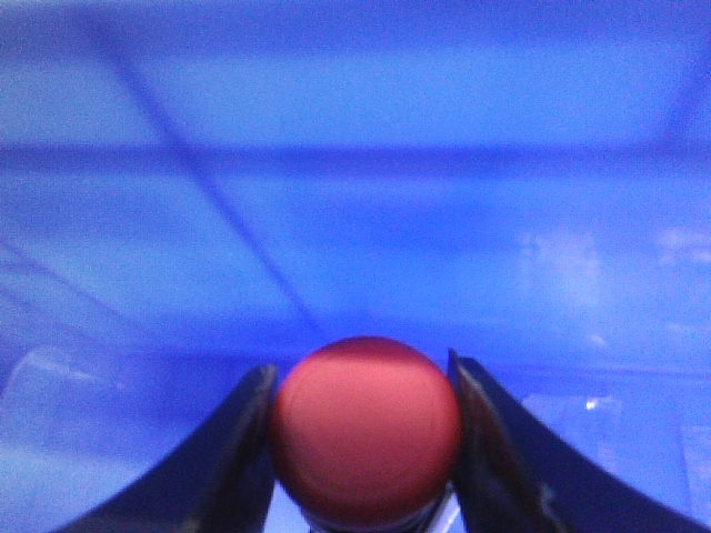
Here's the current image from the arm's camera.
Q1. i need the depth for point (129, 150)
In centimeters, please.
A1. 9 centimeters

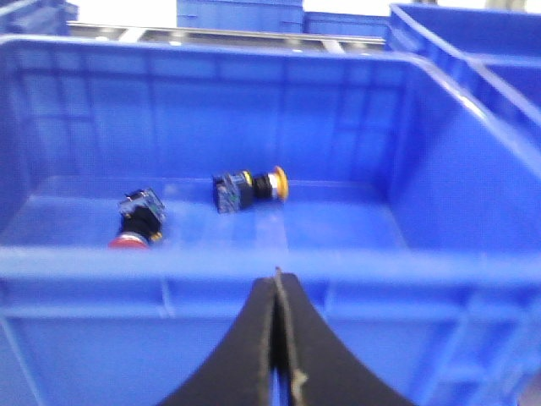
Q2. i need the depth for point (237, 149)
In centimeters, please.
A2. 46 centimeters

